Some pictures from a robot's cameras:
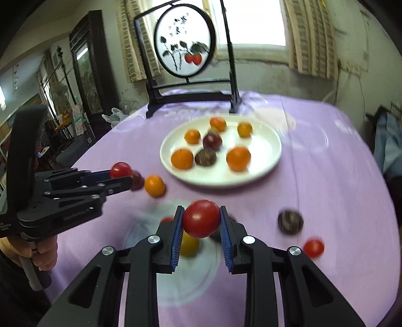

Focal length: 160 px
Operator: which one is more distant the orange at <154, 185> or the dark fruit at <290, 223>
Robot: orange
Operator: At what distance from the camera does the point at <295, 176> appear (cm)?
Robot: 25.2
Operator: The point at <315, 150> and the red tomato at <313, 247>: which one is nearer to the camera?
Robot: red tomato at <313, 247>
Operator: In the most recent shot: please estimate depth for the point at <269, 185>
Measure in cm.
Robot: 25.1
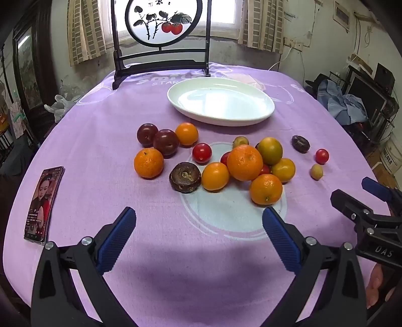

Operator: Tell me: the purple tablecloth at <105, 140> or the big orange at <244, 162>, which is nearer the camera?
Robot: big orange
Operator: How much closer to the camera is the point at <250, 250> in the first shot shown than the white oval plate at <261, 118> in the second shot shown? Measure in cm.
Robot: 19.6
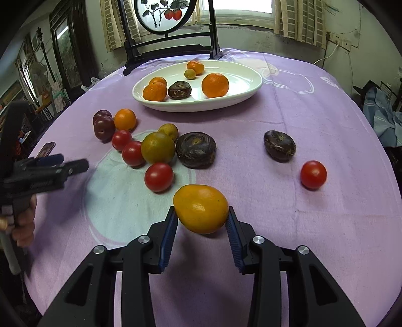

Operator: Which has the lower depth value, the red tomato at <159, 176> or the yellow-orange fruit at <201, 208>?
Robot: yellow-orange fruit
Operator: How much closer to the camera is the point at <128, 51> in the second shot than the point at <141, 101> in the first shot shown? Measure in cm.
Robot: 53.4
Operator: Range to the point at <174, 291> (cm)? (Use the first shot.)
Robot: 15.1
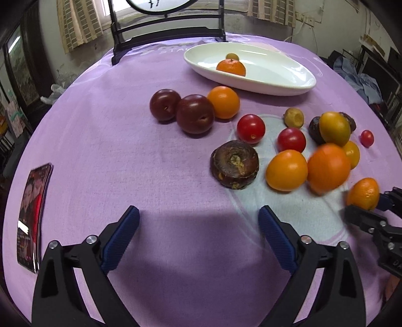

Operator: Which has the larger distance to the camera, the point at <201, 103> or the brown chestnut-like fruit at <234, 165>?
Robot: point at <201, 103>
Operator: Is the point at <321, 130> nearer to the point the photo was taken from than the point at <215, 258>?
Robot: No
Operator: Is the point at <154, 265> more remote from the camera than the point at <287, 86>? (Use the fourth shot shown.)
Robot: No
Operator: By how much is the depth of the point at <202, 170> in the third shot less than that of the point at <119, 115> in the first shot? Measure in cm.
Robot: 94.6
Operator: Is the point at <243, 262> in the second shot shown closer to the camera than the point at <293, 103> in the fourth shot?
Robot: Yes
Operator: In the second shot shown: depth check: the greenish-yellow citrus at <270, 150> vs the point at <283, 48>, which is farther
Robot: point at <283, 48>
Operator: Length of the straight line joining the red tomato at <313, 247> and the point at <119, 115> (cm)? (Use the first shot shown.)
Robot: 140.1
